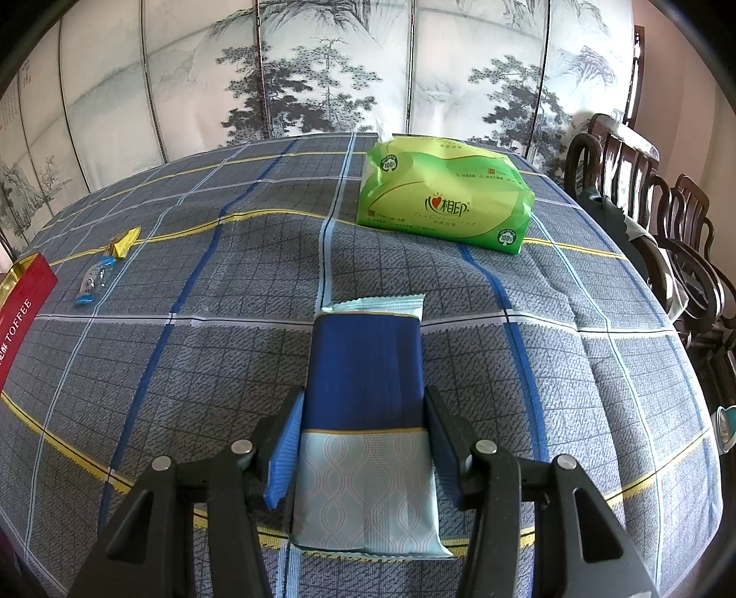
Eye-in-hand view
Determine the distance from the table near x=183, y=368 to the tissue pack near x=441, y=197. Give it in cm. 19.6 cm.
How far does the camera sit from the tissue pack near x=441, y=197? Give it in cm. 18.0 cm.
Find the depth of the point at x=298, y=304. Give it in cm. 16.2 cm.
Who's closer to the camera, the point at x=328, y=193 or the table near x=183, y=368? The table near x=183, y=368.
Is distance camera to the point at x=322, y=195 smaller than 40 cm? Yes.
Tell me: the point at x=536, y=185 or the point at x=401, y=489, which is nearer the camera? The point at x=401, y=489.
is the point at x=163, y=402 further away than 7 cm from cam Yes.
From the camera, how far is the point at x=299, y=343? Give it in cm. 14.4 cm.
